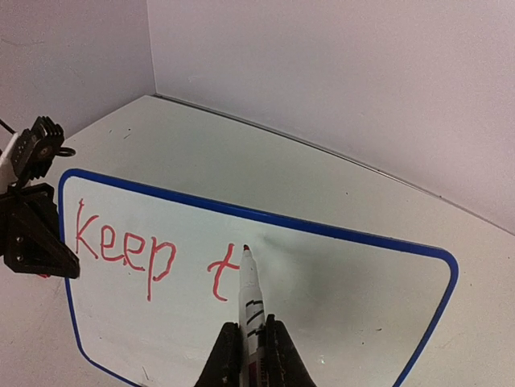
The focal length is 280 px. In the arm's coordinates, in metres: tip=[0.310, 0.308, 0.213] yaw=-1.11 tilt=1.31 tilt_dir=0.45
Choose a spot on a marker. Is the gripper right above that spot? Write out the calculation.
Marker: at (253, 318)
Spot straight below the gripper: (258, 333)
Offset right in the picture ≈ -0.002 m
Offset up in the picture ≈ 0.004 m
Picture right, in the arm's axes = (cos(yaw), sin(yaw)) = (cos(-1.11), sin(-1.11)) = (0.445, -0.896)
Picture up, in the arm's axes = (-sin(yaw), cos(yaw)) = (0.896, 0.445)
Move = offset right * picture right + offset up * picture up = -0.002 * (0.445, -0.896) + 0.004 * (0.896, 0.445) = (0.003, 0.004) m
New position = tip + move = (0.310, 0.308) + (0.003, 0.004) = (0.313, 0.312) m
Length of the move = sqrt(0.003^2 + 0.004^2) = 0.005 m
Lined up (within 0.02 m)? 0.005 < 0.02, so yes
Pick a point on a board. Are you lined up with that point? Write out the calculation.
Board: at (153, 297)
Spot straight below the gripper: (258, 333)
Offset right in the picture ≈ -0.073 m
Offset up in the picture ≈ 0.054 m
Picture right, in the arm's axes = (cos(yaw), sin(yaw)) = (cos(-1.11), sin(-1.11)) = (0.445, -0.896)
Picture up, in the arm's axes = (-sin(yaw), cos(yaw)) = (0.896, 0.445)
Move = offset right * picture right + offset up * picture up = -0.073 * (0.445, -0.896) + 0.054 * (0.896, 0.445) = (0.016, 0.089) m
New position = tip + move = (0.310, 0.308) + (0.016, 0.089) = (0.326, 0.397) m
Length of the move = sqrt(0.016^2 + 0.089^2) = 0.090 m
Lined up (within 0.02 m)? 0.090 >= 0.02, so no
